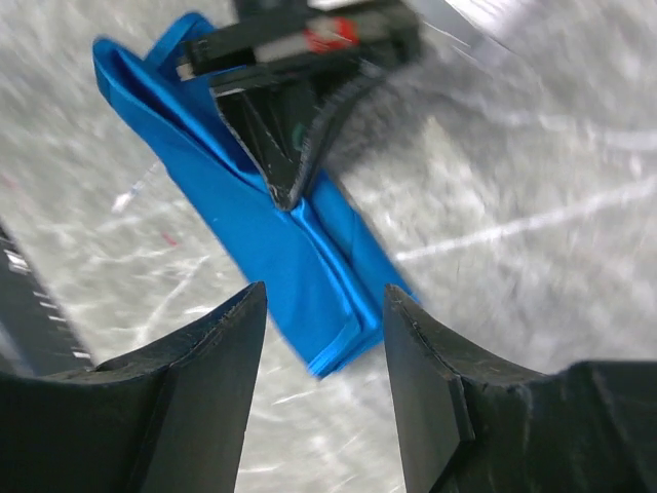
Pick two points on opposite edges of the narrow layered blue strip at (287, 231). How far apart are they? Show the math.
Physical span ~ 22.8 cm
Edges: (152, 50), (373, 345)
Apparent span = sqrt((373 - 152)**2 + (345 - 50)**2) = 369 px
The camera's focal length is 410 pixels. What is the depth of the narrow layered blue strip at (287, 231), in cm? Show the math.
Distance = focal length * physical span / apparent span = 410 * 22.8 / 369 = 25.3 cm
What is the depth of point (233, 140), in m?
0.250
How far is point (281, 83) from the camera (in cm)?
19.6
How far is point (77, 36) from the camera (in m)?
0.302
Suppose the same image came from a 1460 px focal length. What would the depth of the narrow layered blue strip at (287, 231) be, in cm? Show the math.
Distance = focal length * physical span / apparent span = 1460 * 22.8 / 369 = 90.2 cm
